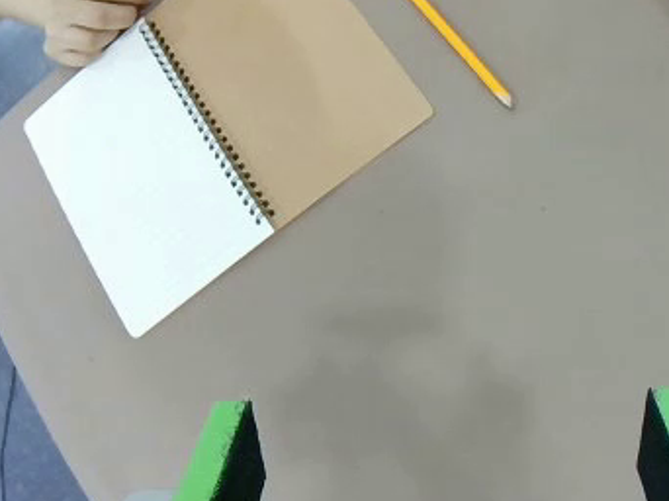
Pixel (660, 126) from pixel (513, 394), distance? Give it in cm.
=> Around 20.7 cm
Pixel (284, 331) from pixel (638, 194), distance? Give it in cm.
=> Around 26.2 cm
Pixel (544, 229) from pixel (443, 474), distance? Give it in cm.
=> Around 18.1 cm
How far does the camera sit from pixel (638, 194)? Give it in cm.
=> Around 43.9 cm
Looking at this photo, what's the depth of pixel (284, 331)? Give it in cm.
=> Around 50.1 cm
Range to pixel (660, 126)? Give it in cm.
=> Around 43.6 cm
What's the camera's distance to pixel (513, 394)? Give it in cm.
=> Around 45.7 cm
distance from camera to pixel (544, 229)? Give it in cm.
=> Around 45.5 cm
